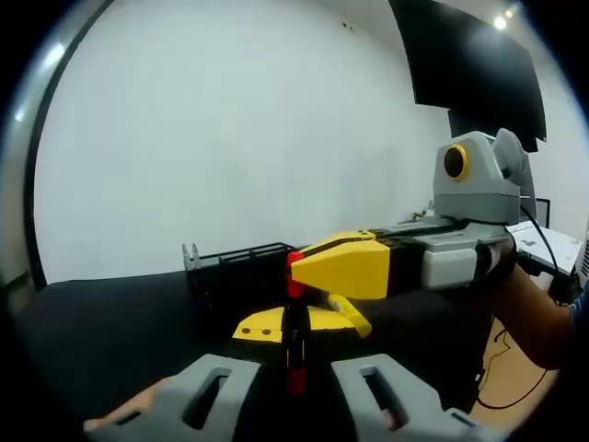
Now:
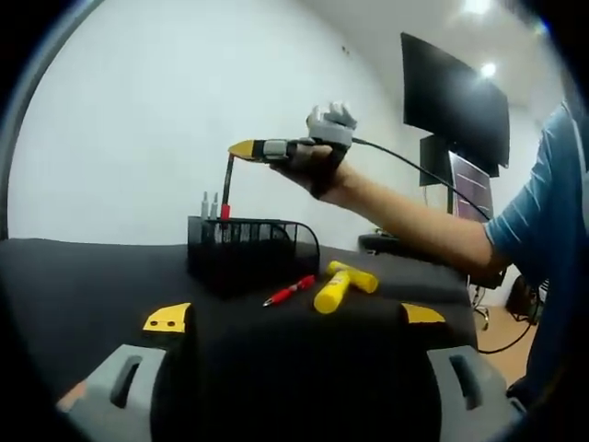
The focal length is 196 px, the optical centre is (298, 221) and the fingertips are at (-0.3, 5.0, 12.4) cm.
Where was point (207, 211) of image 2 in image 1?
[188, 263]
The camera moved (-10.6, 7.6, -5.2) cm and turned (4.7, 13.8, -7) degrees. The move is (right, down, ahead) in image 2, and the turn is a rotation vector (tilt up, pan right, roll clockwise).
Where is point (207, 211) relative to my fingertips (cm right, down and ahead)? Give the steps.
Match in image 1: (188, 263)
Lens distortion: too large to triangulate
Depth by eye: about 27.1 cm
Right of the camera: about -13.7 cm
Down from the camera: about -1.5 cm
From the fingertips = (right, down, depth) - fingertips = (-13.7, -1.5, 27.1) - (-0.3, 5.0, 12.4) = (-13.4, -6.5, 14.7) cm
Would closing now pinch that exact spot? no
